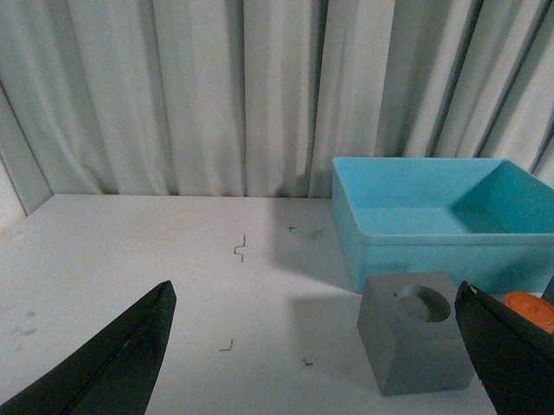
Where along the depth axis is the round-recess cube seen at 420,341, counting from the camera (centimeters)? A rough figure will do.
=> Approximately 30 cm
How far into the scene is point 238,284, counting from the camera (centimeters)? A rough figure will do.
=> Approximately 48 cm
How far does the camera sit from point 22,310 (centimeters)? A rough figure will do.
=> Approximately 43 cm
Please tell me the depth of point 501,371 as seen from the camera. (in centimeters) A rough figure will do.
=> Approximately 8 cm
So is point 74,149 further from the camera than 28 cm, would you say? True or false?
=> True
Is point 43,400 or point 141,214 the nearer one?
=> Point 43,400
